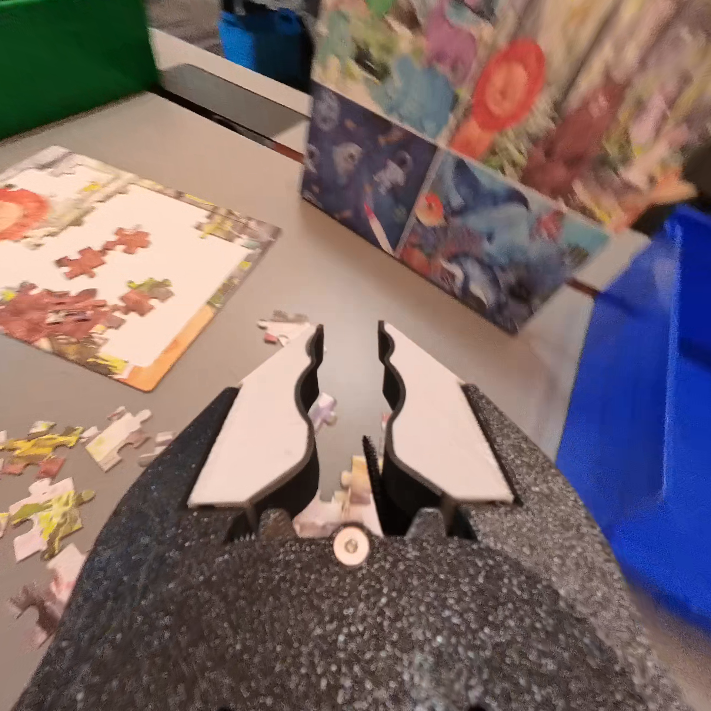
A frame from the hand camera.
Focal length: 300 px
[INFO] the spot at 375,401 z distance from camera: 25cm
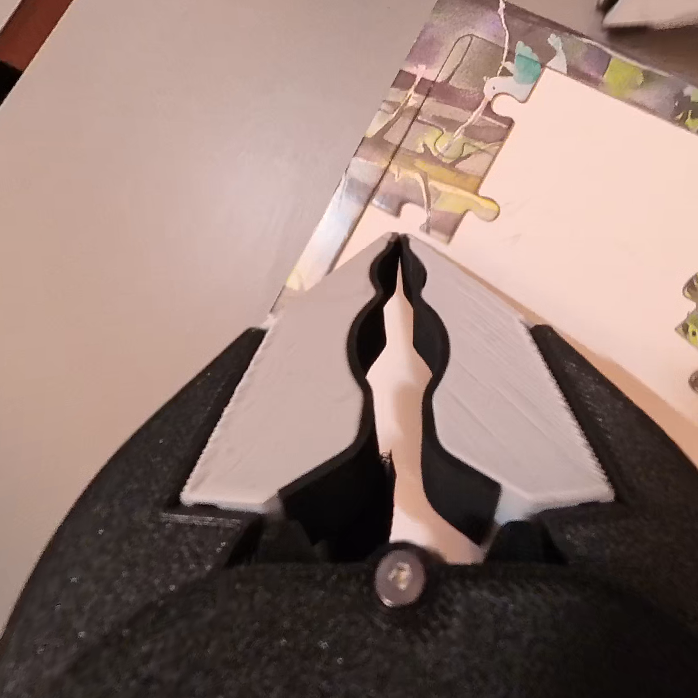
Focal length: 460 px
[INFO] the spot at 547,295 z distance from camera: 14cm
